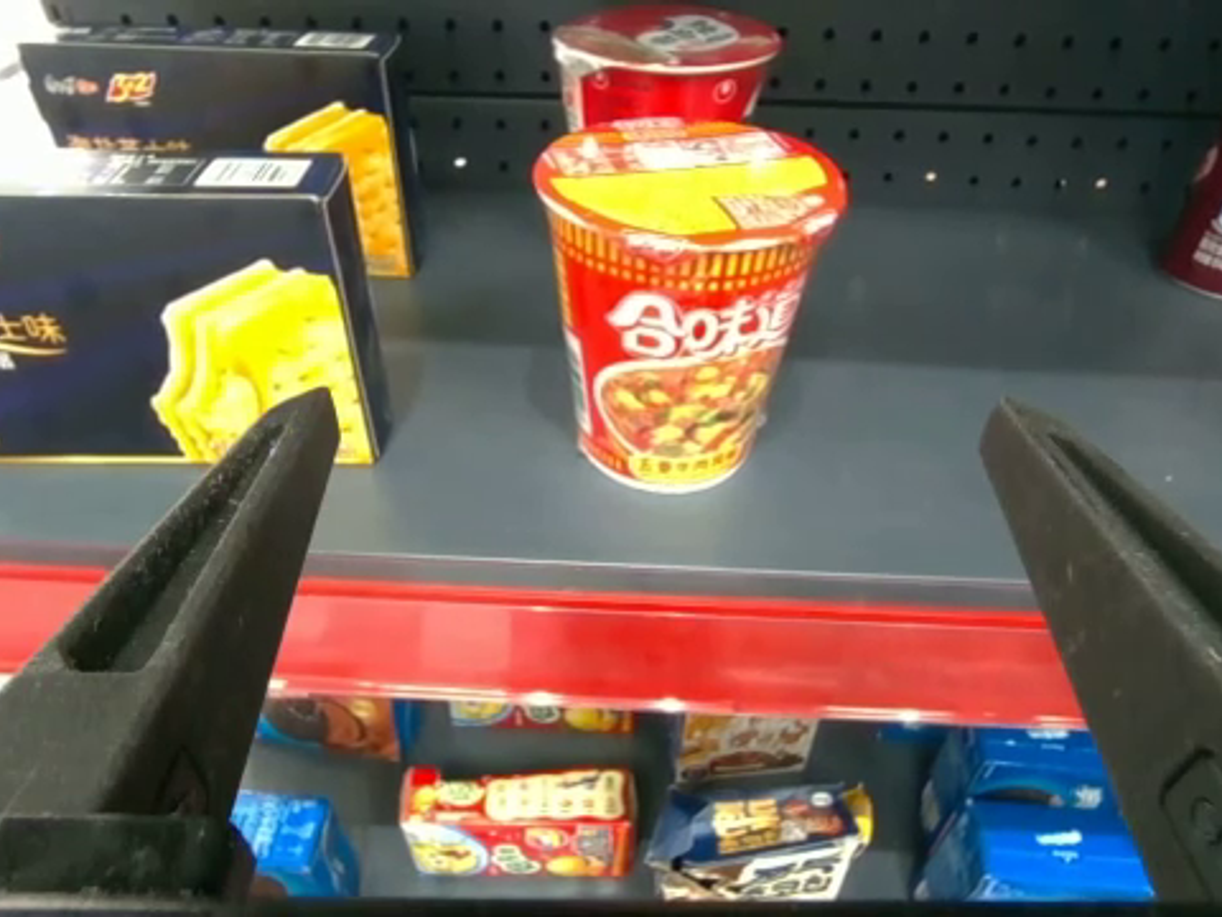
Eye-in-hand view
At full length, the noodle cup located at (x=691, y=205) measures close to 116 millimetres.
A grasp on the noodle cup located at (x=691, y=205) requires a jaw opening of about 72 millimetres.
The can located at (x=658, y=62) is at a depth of 305 millimetres.
